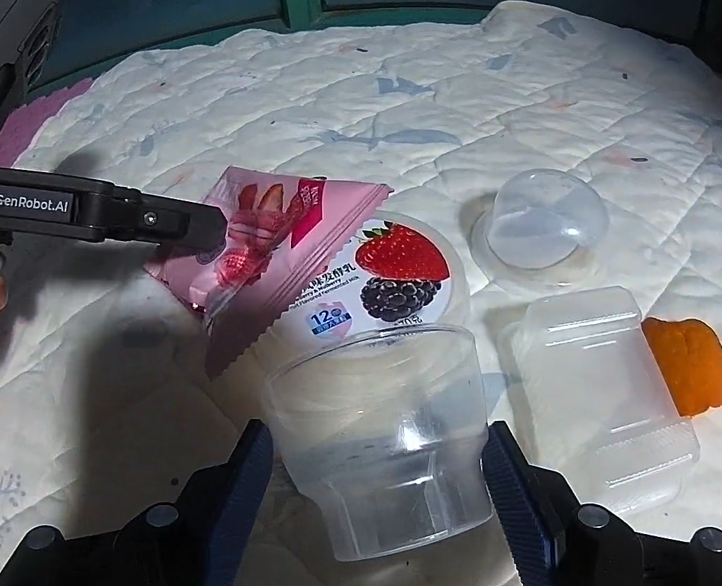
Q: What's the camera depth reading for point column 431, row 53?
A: 38.4 cm
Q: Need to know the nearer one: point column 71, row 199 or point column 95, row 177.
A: point column 71, row 199
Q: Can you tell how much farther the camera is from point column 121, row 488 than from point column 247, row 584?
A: 2.5 cm
